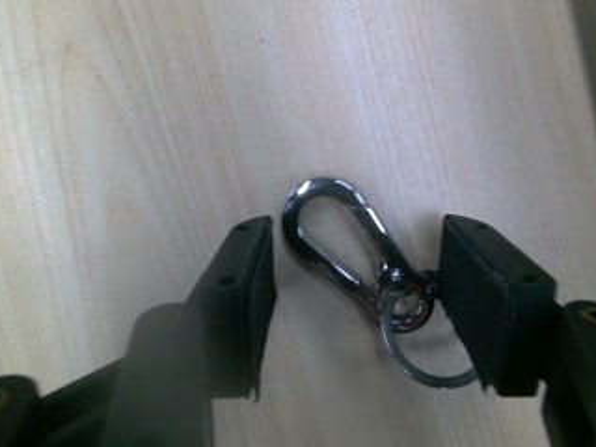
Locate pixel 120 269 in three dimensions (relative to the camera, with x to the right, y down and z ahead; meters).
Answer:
(-0.049, 0.013, 0.114)

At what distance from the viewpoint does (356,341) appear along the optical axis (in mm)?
112

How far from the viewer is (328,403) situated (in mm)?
114

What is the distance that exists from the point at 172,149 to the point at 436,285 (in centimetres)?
7.9

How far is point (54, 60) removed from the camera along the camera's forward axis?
111mm

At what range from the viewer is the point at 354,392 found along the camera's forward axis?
113mm

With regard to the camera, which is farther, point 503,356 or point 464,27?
point 464,27

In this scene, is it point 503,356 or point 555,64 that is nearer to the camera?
point 503,356

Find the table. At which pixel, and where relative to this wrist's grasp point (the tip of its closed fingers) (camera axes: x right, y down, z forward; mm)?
(95,140), offset (-70, -29, 0)

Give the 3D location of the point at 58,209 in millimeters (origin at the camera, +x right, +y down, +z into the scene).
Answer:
(-65, -4, 114)

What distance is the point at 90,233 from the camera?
114 mm

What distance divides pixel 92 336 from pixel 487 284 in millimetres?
104

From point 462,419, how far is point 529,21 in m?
0.111

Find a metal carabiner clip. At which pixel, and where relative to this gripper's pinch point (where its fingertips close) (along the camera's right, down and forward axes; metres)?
(338,239), offset (-0.004, -0.002, -0.001)

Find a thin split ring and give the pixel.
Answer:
(421, 358)

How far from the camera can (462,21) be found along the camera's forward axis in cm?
10.5

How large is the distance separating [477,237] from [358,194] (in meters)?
0.037

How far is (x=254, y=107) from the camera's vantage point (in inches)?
4.30

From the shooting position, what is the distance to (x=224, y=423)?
0.379 ft
